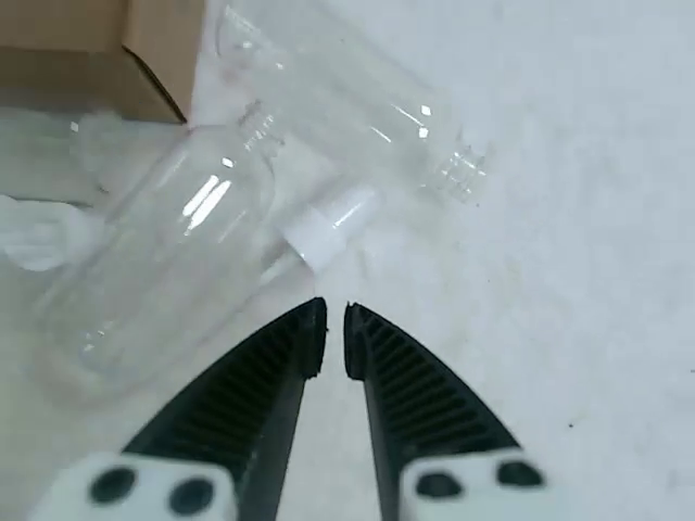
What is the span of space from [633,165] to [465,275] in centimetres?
8.7

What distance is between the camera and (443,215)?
0.679 ft

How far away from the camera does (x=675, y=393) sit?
194mm

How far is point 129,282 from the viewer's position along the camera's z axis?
20.3 cm

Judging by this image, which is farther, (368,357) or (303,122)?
(303,122)

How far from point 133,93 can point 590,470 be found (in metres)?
0.226

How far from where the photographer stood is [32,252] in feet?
0.676

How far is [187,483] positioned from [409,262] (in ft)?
0.465

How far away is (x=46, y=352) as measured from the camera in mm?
199

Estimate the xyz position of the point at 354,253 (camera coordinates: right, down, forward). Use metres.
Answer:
(-0.002, -0.003, 0.204)

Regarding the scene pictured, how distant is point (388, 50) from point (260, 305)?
0.413 ft

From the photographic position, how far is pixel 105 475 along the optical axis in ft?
0.244

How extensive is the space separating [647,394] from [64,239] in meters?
0.246

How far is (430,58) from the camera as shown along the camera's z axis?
21.9 cm

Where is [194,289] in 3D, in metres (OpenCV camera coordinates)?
(-0.068, 0.012, 0.203)

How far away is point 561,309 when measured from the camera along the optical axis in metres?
0.200

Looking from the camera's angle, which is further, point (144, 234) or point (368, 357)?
point (144, 234)

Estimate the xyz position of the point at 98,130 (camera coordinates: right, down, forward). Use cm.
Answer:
(-11.2, -5.6, 21.2)

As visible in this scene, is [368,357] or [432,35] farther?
[432,35]

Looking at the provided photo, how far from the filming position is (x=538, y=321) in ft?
0.654
